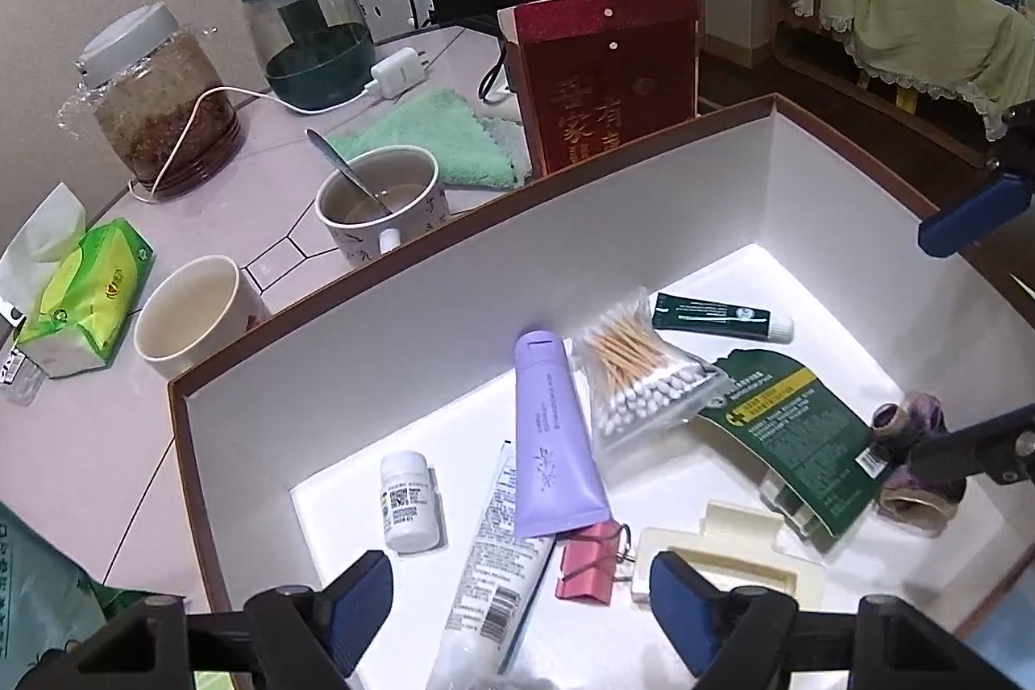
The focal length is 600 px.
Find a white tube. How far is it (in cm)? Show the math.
Position in the image: (503, 570)
Edge pixels: (464, 568), (534, 591)
Apparent span = sqrt((534 - 464)**2 + (591 - 568)**2) = 74 px
Actual span ~ 3.3 cm
Distance = focal length * actual span / apparent span = 600 * 3.3 / 74 = 26.8 cm
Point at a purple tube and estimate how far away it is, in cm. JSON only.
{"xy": [557, 479], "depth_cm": 27.7}
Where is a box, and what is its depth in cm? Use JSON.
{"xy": [754, 205], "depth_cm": 32.2}
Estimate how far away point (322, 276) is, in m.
0.412
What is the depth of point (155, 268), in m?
0.472
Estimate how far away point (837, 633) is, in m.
0.083
